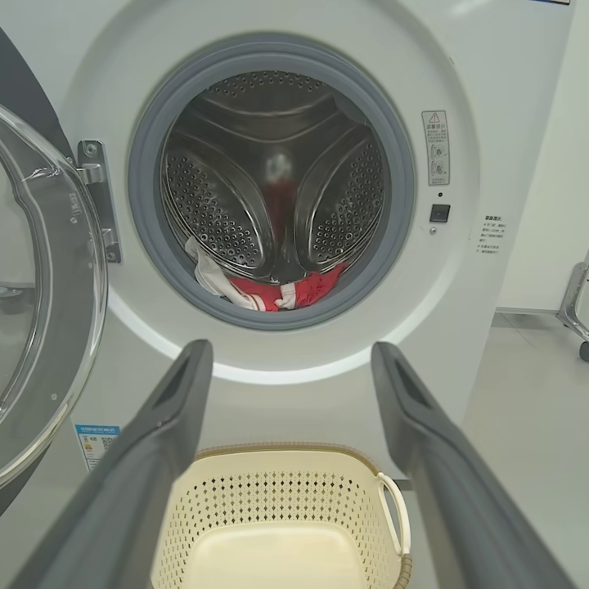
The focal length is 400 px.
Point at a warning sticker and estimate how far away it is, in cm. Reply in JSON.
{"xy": [434, 117], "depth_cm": 42.0}
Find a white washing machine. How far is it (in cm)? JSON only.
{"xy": [303, 136], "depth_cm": 72.9}
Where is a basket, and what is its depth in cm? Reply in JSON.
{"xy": [278, 522], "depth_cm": 60.0}
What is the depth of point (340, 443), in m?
0.609
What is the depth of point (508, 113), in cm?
40.3
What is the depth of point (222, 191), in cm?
75.2
